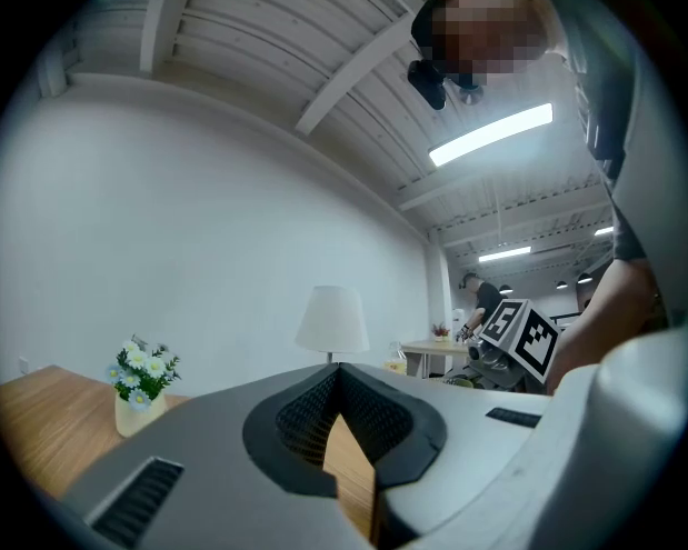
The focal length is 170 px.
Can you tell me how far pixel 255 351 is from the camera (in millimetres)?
949

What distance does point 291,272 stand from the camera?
1.23 metres

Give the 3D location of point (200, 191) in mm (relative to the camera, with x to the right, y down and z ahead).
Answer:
(-955, -559, 848)

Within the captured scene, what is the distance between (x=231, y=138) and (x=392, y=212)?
6.970 feet

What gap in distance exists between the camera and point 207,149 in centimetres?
86.8

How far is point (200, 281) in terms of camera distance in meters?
0.81

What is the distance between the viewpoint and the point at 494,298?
1448 mm

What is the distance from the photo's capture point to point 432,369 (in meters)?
2.52

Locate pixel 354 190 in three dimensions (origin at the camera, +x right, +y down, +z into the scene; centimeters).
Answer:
(12.1, -102.1, 190.0)

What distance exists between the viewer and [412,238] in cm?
278.7

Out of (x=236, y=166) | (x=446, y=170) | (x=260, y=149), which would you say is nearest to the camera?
(x=236, y=166)

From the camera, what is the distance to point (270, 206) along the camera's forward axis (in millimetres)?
1189

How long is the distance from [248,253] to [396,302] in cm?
176.6

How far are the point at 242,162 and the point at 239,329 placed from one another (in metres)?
1.25

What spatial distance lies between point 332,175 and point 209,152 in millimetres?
1222

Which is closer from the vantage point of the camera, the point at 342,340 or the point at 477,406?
the point at 477,406

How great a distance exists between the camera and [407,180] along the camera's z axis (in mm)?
2185

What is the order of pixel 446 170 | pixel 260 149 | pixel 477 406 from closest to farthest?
pixel 477 406
pixel 260 149
pixel 446 170

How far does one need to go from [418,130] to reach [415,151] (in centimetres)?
29.5

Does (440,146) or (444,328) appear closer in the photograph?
(440,146)

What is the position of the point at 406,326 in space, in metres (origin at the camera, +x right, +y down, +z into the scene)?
(0.856, 0.704, 2.180)

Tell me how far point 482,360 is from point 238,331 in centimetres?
114.2

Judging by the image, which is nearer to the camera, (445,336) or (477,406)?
(477,406)
